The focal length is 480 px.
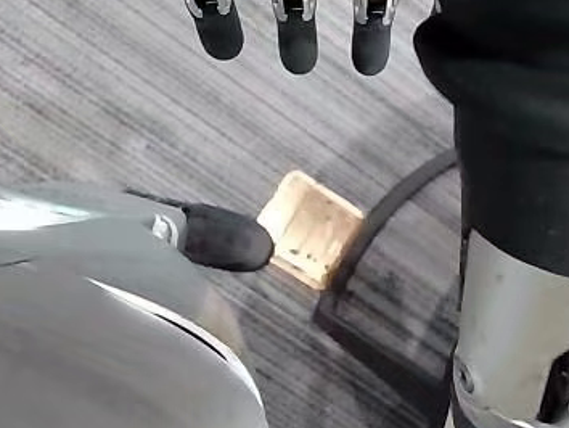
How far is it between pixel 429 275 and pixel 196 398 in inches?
20.06

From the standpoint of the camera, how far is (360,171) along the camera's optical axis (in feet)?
1.921

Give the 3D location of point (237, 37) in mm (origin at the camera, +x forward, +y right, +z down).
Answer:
(185, -18, -67)

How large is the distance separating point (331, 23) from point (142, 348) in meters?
0.559

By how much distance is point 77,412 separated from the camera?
0.088 metres

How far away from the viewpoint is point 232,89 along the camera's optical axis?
58.5 centimetres

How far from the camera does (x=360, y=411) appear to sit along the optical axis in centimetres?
56.6

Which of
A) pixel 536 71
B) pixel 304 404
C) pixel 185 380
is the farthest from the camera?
pixel 304 404

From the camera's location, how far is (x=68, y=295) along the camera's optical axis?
4.95 inches

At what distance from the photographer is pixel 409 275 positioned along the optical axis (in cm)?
58.0

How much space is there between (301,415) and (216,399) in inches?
18.93

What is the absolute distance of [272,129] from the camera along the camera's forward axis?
1.914 ft

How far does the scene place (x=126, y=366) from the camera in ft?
0.351

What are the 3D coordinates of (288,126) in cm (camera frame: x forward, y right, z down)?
(58.5, 0.6, -10.6)

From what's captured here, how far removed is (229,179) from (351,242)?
0.162 metres

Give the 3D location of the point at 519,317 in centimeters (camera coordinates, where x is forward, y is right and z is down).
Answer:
(7.1, 3.6, 1.6)

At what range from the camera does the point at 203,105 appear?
0.582m

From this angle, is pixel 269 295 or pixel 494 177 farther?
pixel 269 295

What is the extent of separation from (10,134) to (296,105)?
0.316 metres

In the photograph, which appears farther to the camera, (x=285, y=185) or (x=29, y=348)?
(x=285, y=185)

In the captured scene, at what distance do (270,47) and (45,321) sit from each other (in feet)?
1.757

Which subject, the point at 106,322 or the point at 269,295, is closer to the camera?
the point at 106,322

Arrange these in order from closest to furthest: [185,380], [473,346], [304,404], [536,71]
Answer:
[536,71], [473,346], [185,380], [304,404]
